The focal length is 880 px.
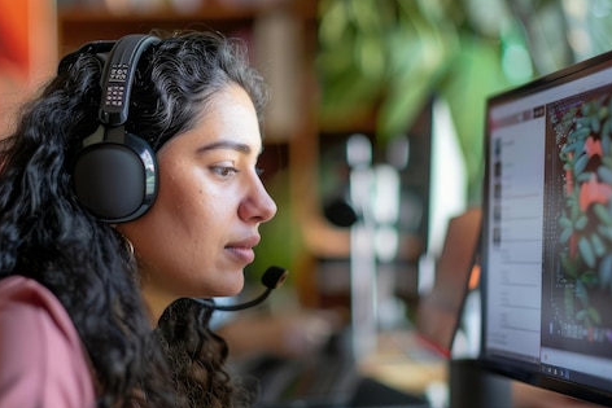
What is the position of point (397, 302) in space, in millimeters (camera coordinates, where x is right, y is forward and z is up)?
(269, 2597, -290)

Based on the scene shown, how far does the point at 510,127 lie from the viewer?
3.41ft

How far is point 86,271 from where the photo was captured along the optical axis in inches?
29.3

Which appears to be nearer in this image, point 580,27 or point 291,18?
point 580,27

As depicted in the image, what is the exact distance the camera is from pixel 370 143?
2.66 meters

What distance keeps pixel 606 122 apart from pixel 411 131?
1050 millimetres

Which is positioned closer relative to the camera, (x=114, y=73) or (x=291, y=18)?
(x=114, y=73)

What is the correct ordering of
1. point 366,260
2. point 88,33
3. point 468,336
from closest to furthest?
point 468,336, point 366,260, point 88,33

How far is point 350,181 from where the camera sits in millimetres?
2212

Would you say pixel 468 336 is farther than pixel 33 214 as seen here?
Yes

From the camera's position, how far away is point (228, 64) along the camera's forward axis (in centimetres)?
96

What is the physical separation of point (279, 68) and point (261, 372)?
3.48 feet

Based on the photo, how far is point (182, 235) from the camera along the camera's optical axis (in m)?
0.86

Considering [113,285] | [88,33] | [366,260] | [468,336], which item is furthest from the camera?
[88,33]

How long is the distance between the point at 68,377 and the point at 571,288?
503 mm

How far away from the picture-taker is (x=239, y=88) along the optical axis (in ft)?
3.12

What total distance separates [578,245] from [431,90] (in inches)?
57.0

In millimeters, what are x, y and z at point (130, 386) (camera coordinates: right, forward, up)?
(-141, 702, -147)

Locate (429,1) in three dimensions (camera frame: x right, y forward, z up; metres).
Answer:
(0.32, 2.31, 0.53)

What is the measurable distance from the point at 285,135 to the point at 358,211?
519mm

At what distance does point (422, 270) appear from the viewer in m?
1.69

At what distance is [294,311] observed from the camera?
2.46m

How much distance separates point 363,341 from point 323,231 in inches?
21.5
